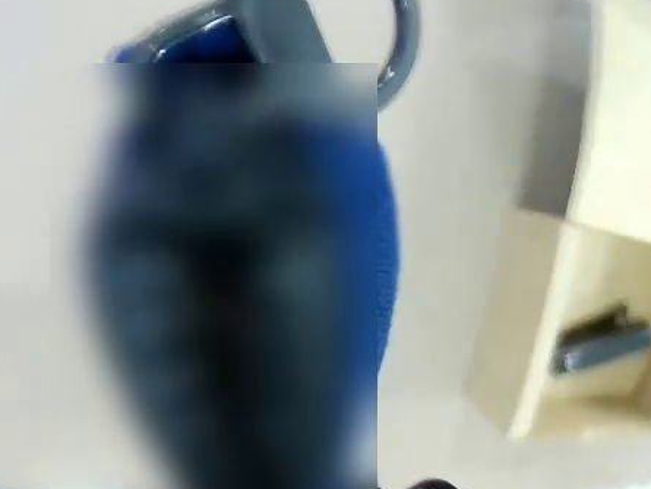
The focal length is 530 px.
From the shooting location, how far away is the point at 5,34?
1.079ft

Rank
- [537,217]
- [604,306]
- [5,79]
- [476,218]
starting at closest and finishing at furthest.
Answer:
[5,79] → [537,217] → [476,218] → [604,306]

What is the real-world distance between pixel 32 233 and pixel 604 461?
0.654 meters

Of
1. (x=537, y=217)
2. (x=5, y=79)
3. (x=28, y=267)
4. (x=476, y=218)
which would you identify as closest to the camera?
(x=5, y=79)

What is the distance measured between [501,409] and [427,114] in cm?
24.7

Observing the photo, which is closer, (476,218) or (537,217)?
(537,217)

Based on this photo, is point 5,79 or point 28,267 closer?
point 5,79

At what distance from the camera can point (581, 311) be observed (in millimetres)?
488

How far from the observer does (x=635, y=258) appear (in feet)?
1.617

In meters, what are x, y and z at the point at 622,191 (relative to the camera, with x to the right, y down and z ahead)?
(0.235, -0.046, 0.374)

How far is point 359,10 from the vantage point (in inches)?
15.21

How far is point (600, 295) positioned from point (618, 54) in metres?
0.244

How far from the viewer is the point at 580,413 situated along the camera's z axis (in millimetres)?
463

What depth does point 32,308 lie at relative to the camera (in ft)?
1.225

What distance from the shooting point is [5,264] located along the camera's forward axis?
1.188ft

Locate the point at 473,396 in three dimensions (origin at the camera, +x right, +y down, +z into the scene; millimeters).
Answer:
(137, 136, 459)

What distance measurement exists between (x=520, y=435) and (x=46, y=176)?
1.391 ft

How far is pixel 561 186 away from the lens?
1.491 ft

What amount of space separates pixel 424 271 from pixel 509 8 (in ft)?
0.798

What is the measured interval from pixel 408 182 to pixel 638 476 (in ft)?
1.687

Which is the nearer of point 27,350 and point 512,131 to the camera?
point 27,350

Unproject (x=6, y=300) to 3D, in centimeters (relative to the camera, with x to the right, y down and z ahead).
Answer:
(-25.4, 4.1, 36.7)

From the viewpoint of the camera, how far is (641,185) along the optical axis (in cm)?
37.8
